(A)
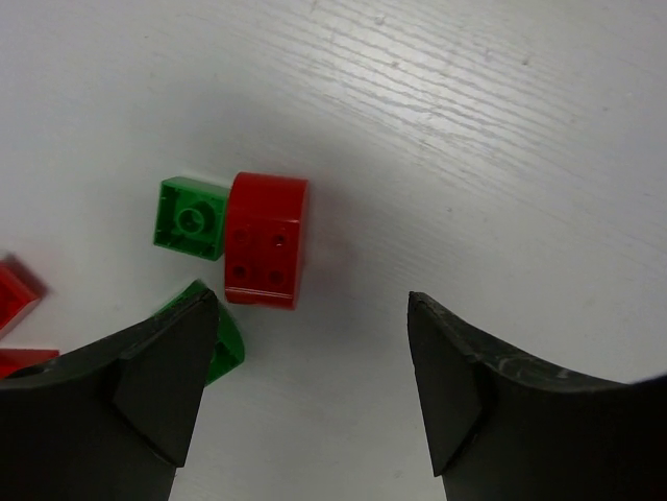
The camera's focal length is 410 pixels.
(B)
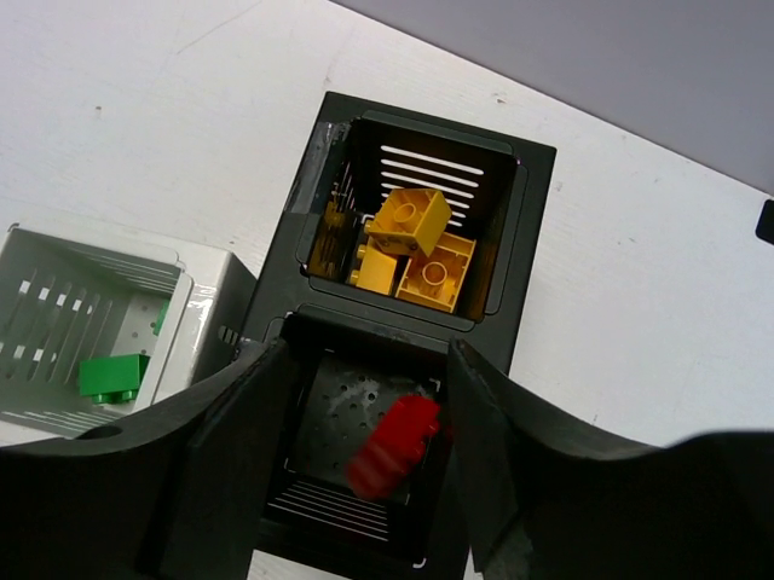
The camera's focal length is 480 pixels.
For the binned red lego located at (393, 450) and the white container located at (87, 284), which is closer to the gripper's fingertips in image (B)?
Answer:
the binned red lego
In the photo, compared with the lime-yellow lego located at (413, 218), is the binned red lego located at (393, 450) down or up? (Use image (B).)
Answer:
down
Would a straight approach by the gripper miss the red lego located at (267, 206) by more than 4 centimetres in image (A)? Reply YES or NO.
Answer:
NO
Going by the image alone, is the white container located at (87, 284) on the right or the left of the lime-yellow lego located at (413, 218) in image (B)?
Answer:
left
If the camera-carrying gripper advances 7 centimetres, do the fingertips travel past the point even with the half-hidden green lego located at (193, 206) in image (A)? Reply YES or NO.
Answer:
YES
